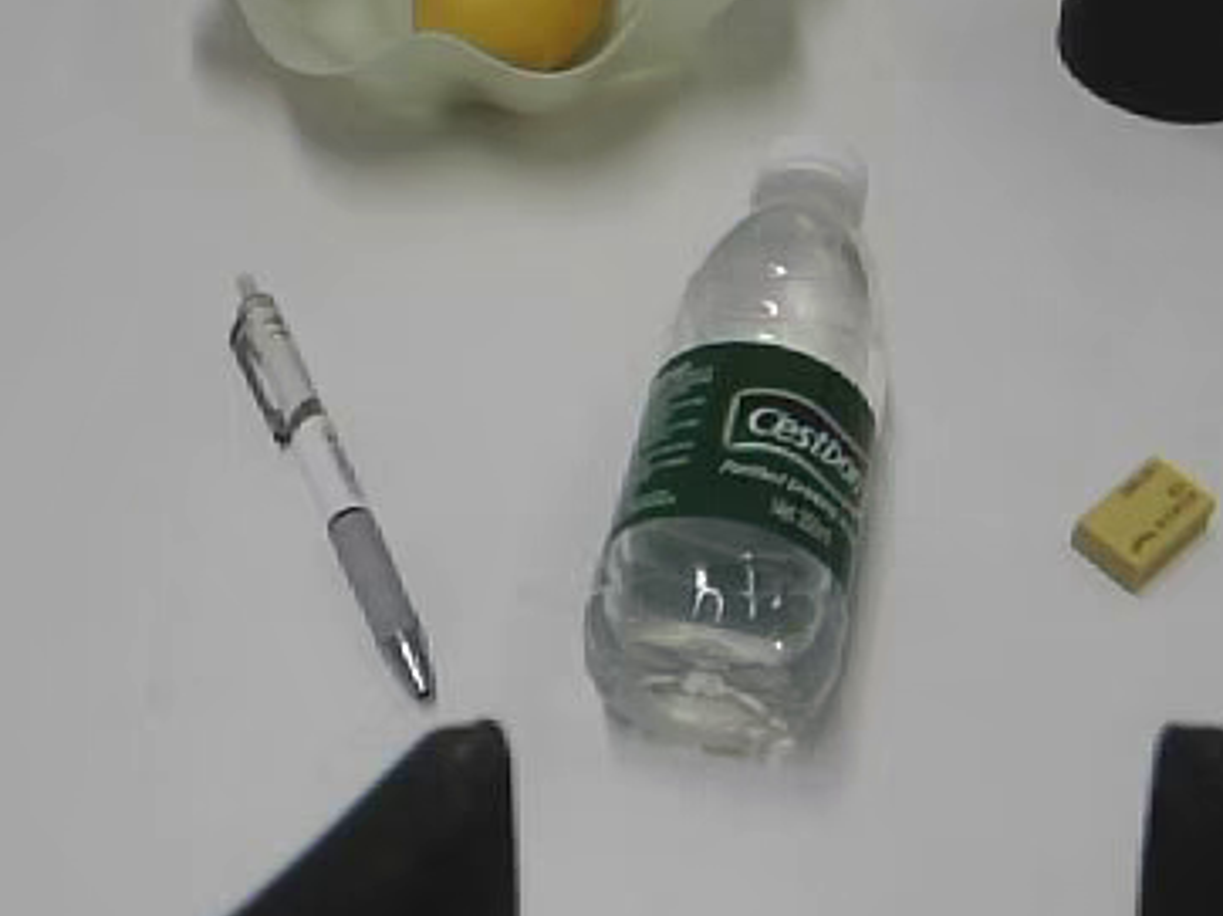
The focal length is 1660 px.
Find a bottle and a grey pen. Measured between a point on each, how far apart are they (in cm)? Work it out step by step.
Bottle: pixel (714, 620), depth ~ 35.8 cm
Grey pen: pixel (265, 349), depth ~ 45.7 cm
Gap in the image plane ~ 14.1 cm
Depth gap = 45.7 - 35.8 = 9.9 cm
Distance = sqrt(gap in the image plane**2 + depth gap**2) = sqrt(14.1**2 + 9.9**2) = 17.2 cm
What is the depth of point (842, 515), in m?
0.38
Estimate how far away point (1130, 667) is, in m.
0.41
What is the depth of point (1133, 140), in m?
0.54
